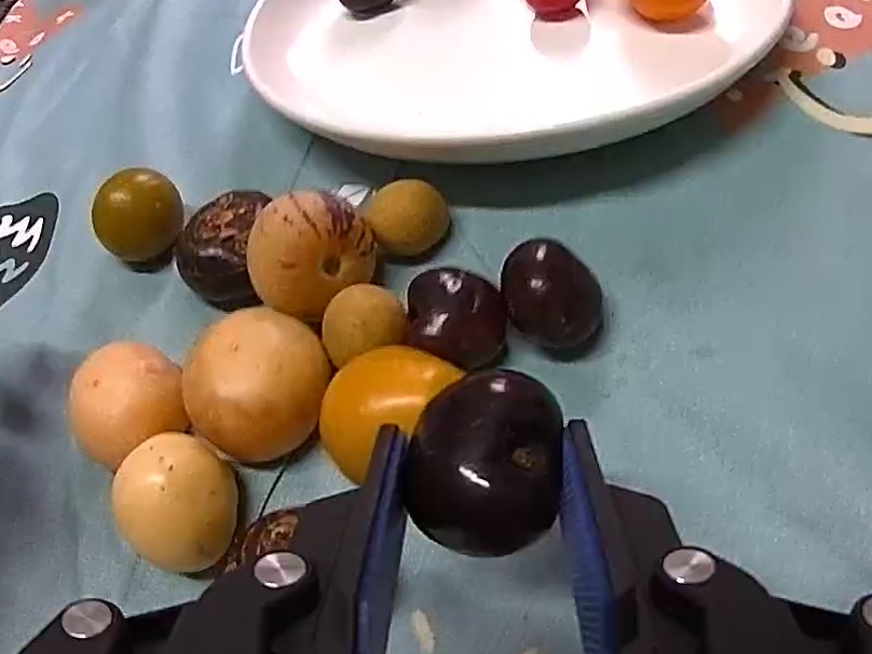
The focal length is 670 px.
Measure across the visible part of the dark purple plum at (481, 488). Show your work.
True span ≈ 3.4 cm
Edges: (479, 557), (487, 371)
Span in the image = √((487 − 479)² + (557 − 371)²) = 186 px
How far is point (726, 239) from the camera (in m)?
0.21
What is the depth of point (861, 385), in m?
0.16
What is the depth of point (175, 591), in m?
0.16
